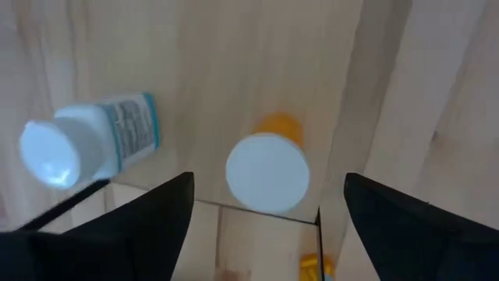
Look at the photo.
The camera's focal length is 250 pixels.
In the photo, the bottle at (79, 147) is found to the left of the gripper.
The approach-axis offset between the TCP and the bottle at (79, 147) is 3.5 centimetres.
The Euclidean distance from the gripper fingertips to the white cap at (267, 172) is 3.5 centimetres.
